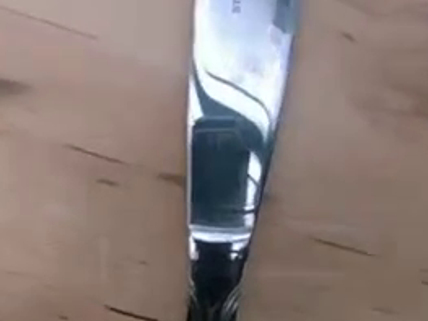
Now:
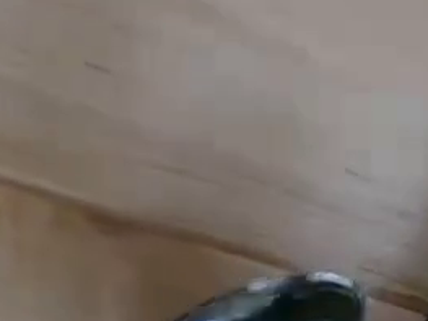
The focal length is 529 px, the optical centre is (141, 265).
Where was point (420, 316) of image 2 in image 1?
out of view
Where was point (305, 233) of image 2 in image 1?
out of view
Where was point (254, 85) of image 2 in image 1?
out of view
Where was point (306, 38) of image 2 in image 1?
out of view
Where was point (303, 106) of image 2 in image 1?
out of view
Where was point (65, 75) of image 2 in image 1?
out of view
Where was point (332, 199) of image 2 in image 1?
out of view
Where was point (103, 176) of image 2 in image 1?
out of view
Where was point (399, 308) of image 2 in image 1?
out of view
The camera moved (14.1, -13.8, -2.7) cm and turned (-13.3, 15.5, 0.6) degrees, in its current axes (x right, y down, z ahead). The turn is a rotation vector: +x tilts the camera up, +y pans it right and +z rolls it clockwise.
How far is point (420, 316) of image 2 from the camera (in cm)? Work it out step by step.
In image 1: out of view, so can't triangulate
Depth by eye ~ 13.3 cm
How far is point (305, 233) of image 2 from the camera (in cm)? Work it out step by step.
In image 1: out of view, so can't triangulate
Depth by eye ~ 11.9 cm
